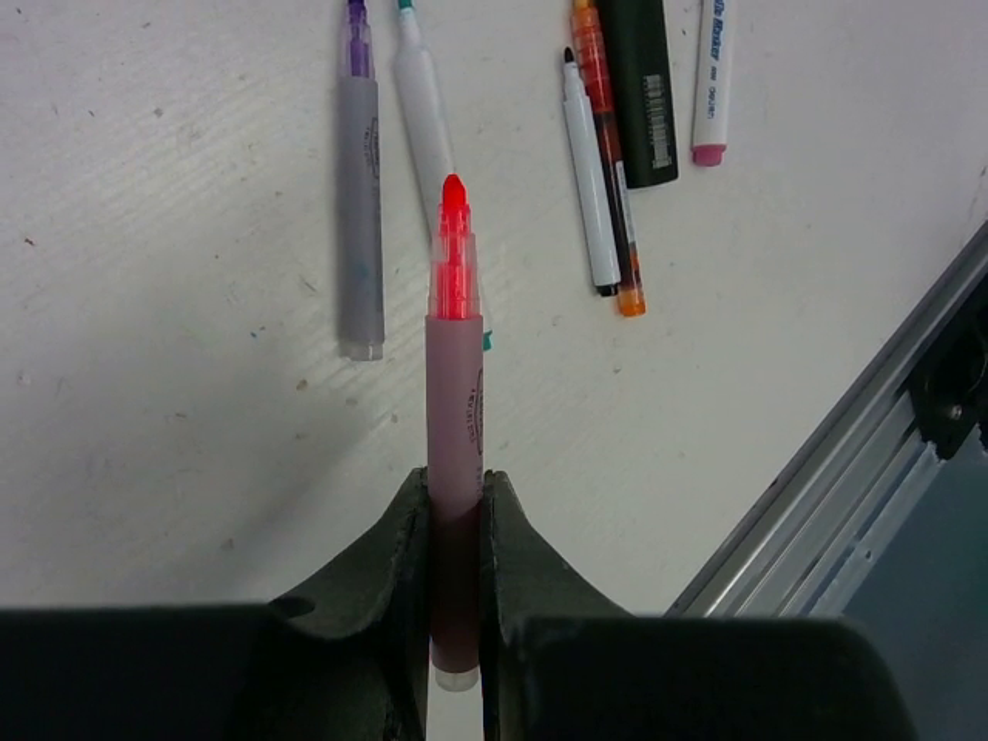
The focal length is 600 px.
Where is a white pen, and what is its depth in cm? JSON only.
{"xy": [605, 270], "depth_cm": 22.5}
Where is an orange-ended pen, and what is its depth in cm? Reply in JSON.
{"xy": [588, 39], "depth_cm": 20.9}
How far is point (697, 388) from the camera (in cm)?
27.0
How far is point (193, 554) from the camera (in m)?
0.171
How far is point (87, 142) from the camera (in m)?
0.146
